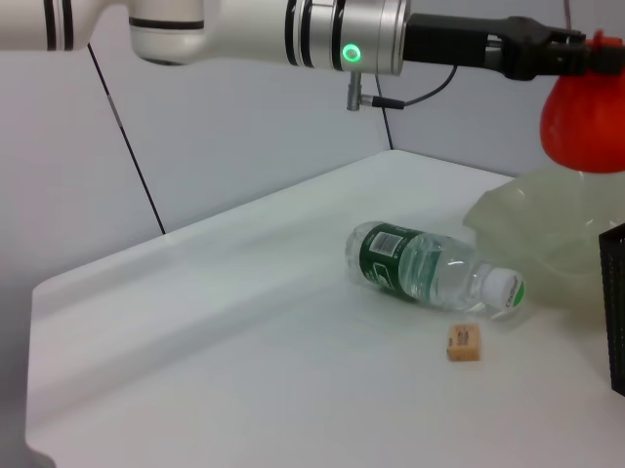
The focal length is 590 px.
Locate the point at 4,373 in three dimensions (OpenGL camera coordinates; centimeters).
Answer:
(-46.0, -20.3, -87.2)

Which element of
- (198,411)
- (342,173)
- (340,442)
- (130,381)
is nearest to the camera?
(340,442)

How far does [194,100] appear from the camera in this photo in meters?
0.872

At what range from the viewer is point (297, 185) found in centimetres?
96.3

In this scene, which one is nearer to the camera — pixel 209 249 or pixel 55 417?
pixel 55 417

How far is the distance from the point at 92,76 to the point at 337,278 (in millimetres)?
459

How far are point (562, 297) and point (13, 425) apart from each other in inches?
31.98

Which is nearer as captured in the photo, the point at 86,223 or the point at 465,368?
the point at 465,368

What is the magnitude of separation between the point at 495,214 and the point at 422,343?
0.521 feet

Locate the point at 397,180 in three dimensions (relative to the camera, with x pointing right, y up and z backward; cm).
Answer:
(11.5, 7.9, -85.9)

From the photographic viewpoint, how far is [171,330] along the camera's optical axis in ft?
1.997

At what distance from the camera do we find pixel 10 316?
85.3cm

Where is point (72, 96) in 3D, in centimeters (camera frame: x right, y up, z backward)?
(-33.3, 18.9, -80.7)

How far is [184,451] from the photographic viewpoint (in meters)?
0.431

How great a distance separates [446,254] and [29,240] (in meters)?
0.614

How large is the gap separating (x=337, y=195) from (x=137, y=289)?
311mm

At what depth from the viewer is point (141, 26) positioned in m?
0.441

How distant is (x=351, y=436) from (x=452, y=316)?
15.3cm

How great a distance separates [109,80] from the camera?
0.821 m

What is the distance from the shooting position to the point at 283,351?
0.519 metres

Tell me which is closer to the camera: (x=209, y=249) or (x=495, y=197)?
(x=495, y=197)

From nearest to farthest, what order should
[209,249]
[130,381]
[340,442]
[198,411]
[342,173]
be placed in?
[340,442] → [198,411] → [130,381] → [209,249] → [342,173]

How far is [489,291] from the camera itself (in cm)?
45.9
